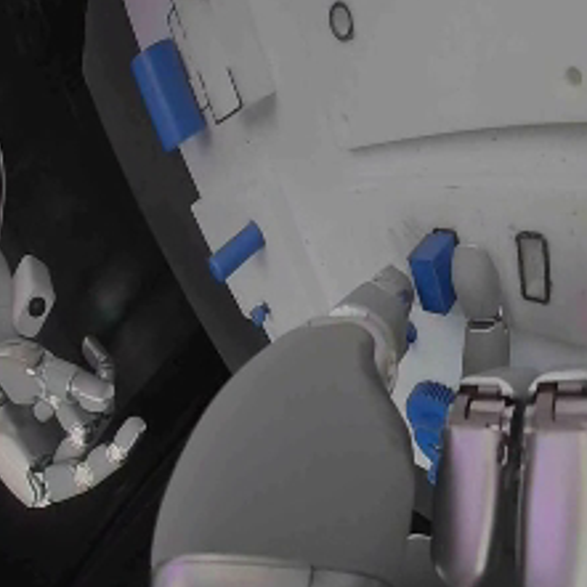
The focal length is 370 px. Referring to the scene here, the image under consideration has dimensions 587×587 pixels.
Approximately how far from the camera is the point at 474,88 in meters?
0.090

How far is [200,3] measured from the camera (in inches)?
6.42

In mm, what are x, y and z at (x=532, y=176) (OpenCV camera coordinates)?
(70, -31, 90)

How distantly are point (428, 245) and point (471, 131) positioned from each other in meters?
0.037

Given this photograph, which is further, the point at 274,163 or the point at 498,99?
the point at 274,163

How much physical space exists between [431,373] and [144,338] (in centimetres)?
124.0

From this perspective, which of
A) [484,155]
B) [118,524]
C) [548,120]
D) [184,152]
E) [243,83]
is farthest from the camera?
[118,524]

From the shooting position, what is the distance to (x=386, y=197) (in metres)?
0.141

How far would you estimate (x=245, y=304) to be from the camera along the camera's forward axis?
0.341 m

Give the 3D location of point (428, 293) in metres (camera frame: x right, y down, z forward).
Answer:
(0.049, 0.000, 0.124)

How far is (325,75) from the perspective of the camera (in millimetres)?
136

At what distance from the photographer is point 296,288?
0.243 m

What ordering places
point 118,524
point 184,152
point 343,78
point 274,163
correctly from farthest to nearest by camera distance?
point 118,524, point 184,152, point 274,163, point 343,78

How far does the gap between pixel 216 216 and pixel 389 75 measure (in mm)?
203

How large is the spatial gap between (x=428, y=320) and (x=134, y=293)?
1.215 m

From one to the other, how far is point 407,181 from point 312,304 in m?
0.122

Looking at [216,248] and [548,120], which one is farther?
[216,248]

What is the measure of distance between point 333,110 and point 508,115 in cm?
7.5

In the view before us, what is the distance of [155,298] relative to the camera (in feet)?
4.136

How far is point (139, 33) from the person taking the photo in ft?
0.918

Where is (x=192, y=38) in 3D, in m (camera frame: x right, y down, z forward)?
(-0.063, -0.111, 0.187)

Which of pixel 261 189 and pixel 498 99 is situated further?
pixel 261 189

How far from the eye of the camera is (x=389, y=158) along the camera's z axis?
0.141 metres
